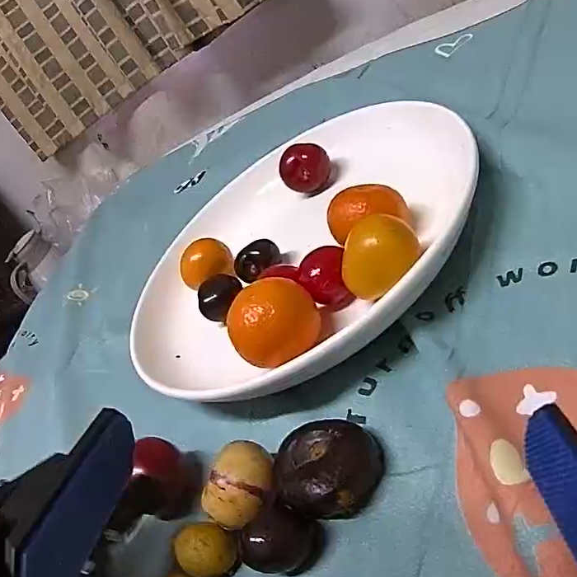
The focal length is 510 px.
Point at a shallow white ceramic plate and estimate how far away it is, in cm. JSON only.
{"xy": [419, 148], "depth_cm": 32.5}
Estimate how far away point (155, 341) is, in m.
0.325
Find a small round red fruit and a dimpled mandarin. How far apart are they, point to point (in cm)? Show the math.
Small round red fruit: at (305, 166), depth ≈ 36.6 cm
Dimpled mandarin: at (273, 323), depth ≈ 23.7 cm
Gap across the image ≈ 10.1 cm
Depth gap = 36.6 − 23.7 = 12.9 cm
Straight-line distance = √(gap across the image² + depth gap²) = √(10.1² + 12.9²) = 16.4 cm
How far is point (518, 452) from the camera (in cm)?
15.4
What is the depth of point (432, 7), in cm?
94.9
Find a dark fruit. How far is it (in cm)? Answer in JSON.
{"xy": [328, 464], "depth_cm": 18.6}
